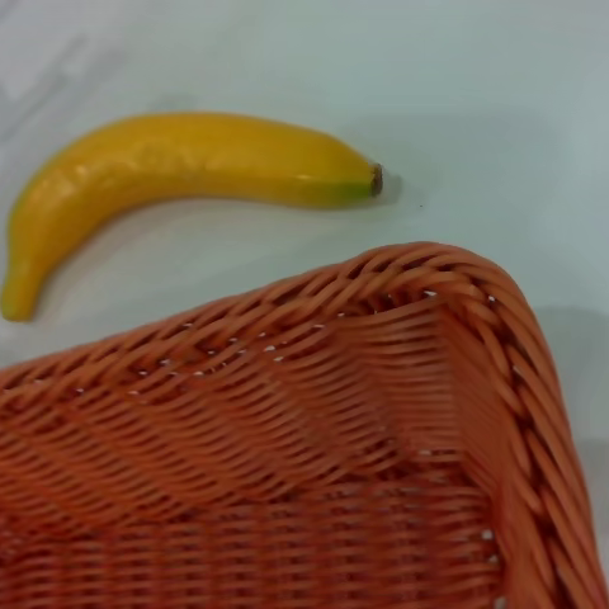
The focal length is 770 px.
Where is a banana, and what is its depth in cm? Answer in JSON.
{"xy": [178, 171], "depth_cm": 35.3}
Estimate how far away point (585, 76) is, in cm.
35.6
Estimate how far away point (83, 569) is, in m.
0.310
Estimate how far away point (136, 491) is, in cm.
29.8
